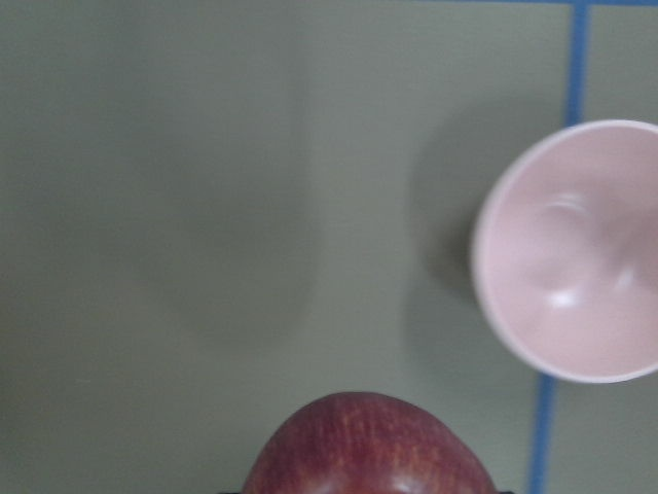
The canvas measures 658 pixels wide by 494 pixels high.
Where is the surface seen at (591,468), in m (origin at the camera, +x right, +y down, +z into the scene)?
(0.159, 0.133, 0.287)

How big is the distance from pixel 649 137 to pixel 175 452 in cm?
30.7

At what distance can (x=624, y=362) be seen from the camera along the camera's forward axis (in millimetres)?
244

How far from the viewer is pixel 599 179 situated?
25.4 centimetres

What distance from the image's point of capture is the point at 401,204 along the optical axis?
0.905 feet

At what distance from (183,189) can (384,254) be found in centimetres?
12.2

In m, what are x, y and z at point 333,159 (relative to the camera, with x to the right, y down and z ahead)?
(0.003, -0.052, 0.275)

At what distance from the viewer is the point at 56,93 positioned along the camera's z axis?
10.80 inches

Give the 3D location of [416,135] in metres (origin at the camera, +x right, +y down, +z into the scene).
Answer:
(0.050, -0.065, 0.273)

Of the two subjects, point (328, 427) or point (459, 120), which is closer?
point (328, 427)

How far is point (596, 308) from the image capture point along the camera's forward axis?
0.875 ft

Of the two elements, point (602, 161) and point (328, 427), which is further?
point (602, 161)

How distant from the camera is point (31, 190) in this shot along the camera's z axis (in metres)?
0.278

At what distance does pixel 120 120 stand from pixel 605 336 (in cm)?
29.6

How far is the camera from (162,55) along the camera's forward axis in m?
0.272

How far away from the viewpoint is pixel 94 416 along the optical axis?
0.288m

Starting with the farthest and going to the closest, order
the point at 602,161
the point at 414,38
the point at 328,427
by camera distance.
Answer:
1. the point at 414,38
2. the point at 602,161
3. the point at 328,427

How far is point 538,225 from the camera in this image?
0.271 metres

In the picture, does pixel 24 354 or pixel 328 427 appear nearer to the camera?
pixel 328 427

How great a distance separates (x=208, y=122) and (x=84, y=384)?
17.2cm

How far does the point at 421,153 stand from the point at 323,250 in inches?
3.11

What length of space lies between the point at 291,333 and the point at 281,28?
176 mm

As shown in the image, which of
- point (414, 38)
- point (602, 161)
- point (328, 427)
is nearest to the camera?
point (328, 427)
